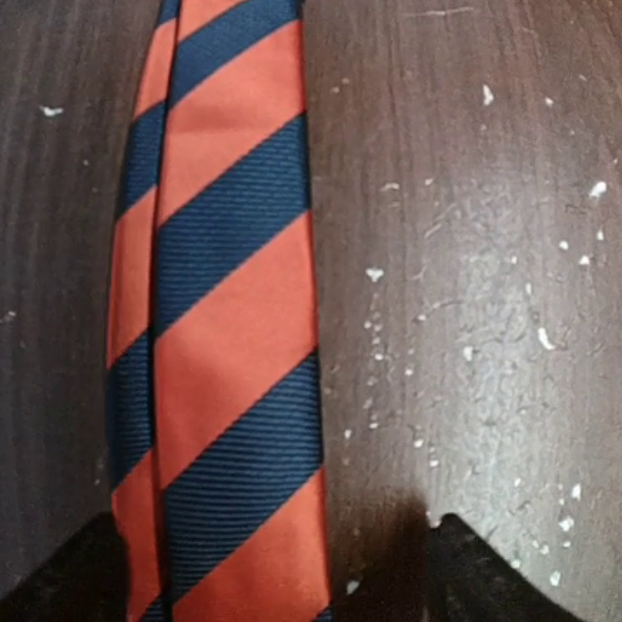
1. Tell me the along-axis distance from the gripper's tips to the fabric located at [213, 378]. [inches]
0.7
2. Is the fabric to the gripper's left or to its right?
left
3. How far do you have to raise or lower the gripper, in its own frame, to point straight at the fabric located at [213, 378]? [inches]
up by 1.2
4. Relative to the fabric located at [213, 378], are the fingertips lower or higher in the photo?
lower
